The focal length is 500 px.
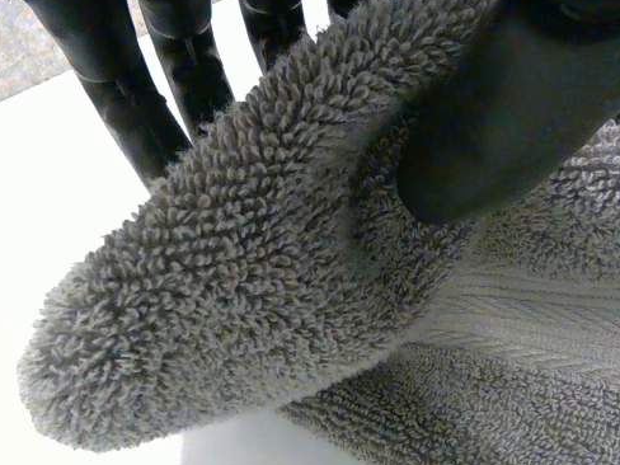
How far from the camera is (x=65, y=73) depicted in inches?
25.84

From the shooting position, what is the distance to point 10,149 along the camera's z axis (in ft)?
1.731

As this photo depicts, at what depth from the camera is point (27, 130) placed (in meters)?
0.554

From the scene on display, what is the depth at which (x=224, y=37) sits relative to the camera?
1.932 feet

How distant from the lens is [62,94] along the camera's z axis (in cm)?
60.5
